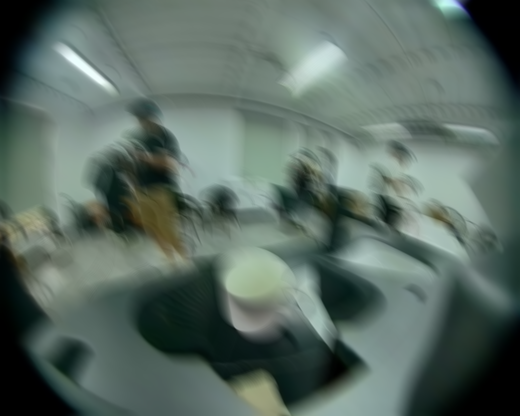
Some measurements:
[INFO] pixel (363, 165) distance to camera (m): 4.0
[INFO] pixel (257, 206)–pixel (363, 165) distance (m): 4.7
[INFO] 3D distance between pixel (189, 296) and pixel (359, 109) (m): 4.1
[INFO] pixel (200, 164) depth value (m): 2.4
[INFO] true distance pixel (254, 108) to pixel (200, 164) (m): 1.9
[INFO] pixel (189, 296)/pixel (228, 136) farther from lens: pixel (228, 136)
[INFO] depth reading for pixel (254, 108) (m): 2.6
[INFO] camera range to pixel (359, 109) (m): 2.1
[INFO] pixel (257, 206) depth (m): 2.6
